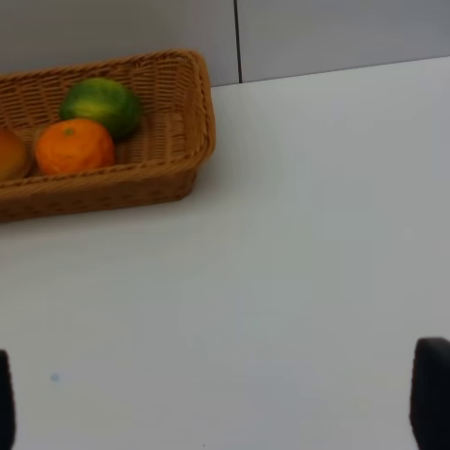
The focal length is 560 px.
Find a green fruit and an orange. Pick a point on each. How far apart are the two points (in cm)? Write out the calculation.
Green fruit: at (102, 100), depth ≈ 56.6 cm
Orange: at (73, 145), depth ≈ 52.0 cm
Offset across the image ≈ 5.5 cm
Depth offset = 56.6 - 52.0 = 4.6 cm
Straight-line distance = sqrt(offset across the image^2 + depth offset^2) = sqrt(5.5^2 + 4.6^2) = 7.2 cm
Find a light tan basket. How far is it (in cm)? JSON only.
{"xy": [15, 110], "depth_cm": 63.2}
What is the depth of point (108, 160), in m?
0.532
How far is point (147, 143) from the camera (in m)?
0.601
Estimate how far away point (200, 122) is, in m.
0.528
